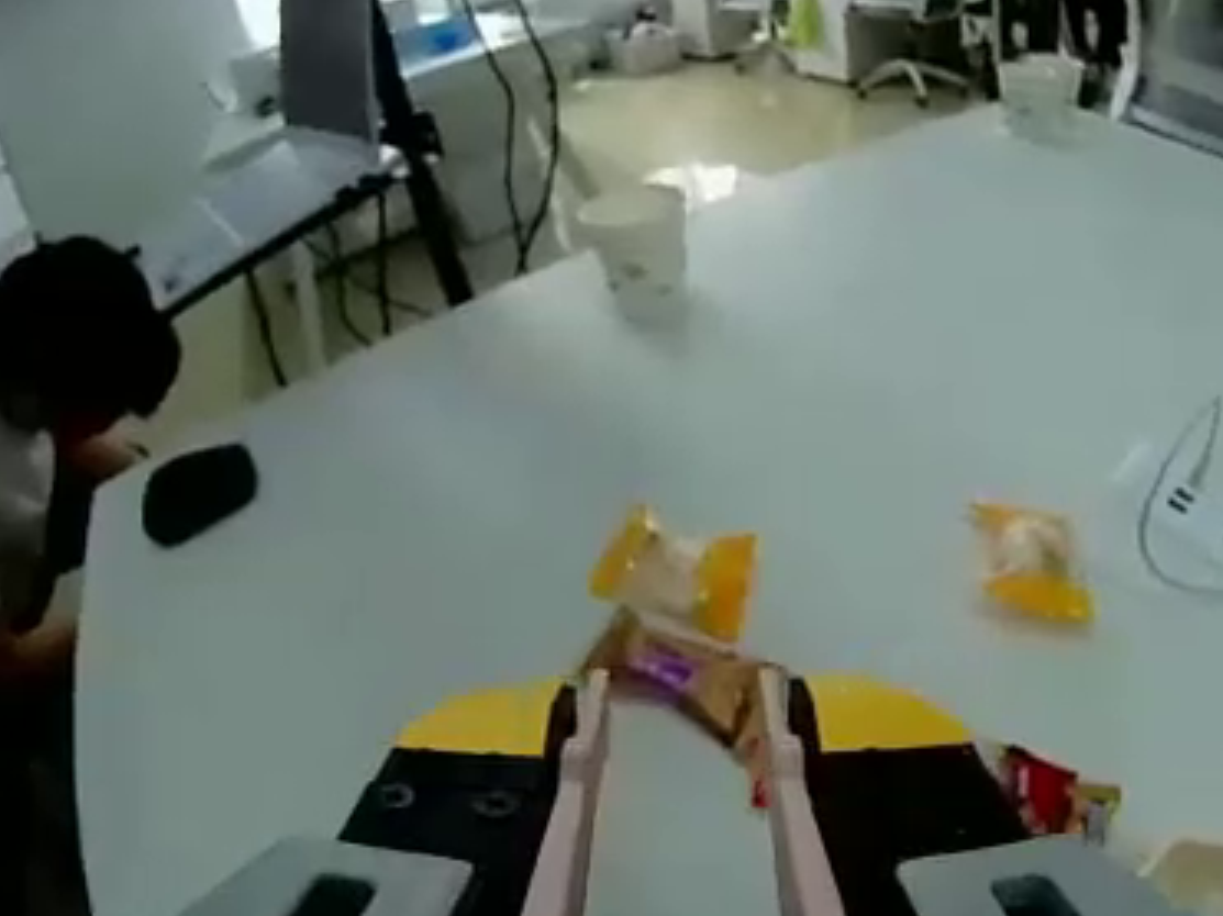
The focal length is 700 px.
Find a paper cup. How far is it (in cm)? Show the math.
Position in the image: (631, 225)
Opposite edges: (631, 186), (631, 317)
Size in pixels = 317 - 186 = 131 px
Actual size ~ 9.6 cm
Distance from the camera = focal length * actual size / size in pixels = 700 * 9.6 / 131 = 51.3 cm
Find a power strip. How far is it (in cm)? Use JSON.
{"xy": [1218, 532], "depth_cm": 28.1}
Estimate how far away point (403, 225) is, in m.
2.755
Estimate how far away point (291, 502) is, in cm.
39.9
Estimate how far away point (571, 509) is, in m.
0.372
